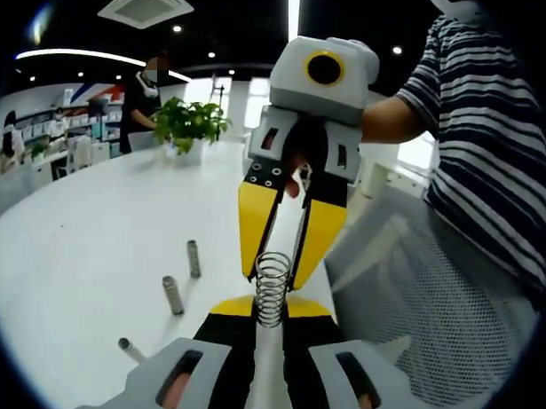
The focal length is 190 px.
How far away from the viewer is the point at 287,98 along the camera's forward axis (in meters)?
0.132

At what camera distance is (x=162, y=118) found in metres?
0.701

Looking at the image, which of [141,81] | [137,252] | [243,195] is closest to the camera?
[243,195]

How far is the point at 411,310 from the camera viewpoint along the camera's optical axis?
147 millimetres

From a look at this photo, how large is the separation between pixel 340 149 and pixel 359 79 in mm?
57

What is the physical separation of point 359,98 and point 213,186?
53.0cm

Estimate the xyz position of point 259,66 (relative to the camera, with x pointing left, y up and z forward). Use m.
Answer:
(0.320, 3.273, 3.601)

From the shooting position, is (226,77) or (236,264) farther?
(226,77)

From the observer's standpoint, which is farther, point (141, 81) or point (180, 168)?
point (141, 81)

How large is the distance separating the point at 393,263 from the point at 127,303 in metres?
0.355

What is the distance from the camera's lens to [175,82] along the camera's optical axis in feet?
12.340

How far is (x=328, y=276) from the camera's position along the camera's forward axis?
0.304 m

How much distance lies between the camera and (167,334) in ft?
0.467

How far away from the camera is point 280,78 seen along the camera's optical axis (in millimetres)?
118

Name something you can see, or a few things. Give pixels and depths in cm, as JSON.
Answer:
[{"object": "pins", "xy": [172, 294], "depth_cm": 16.0}]

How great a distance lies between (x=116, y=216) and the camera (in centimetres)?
32.5

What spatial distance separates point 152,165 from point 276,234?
0.748m

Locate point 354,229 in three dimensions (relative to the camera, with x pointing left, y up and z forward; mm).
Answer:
(-133, -40, 285)
